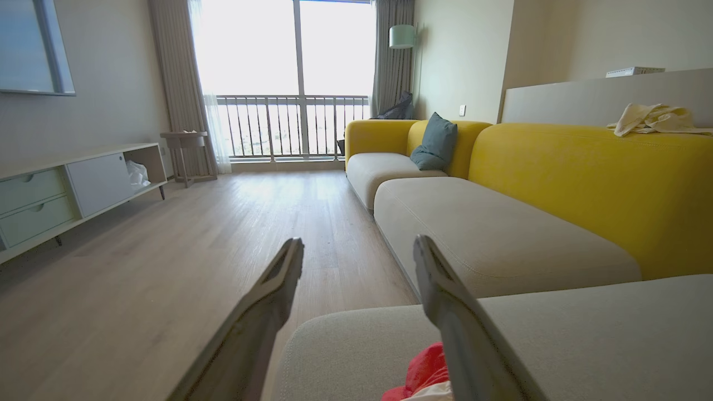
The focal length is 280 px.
What's the distance from my viewpoint to the surface at [490, 55]? (in centimeters)
approx. 180 cm
closer to camera: the surface at [378, 247] or the surface at [234, 220]?
the surface at [378, 247]
Find the depth of the surface at [573, 228]. (in centimeters)
approx. 83 cm
